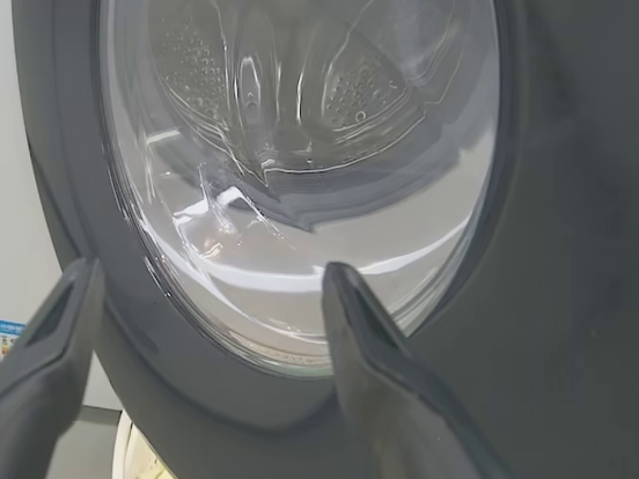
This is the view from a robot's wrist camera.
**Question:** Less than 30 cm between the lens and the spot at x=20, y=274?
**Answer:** nope

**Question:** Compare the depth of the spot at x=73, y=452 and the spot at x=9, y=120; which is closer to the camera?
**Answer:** spot at x=9, y=120

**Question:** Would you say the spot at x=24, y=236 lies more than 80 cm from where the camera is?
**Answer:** nope

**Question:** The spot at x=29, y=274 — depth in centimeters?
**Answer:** 52.2

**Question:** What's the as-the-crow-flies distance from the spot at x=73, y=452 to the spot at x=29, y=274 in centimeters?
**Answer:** 20.7

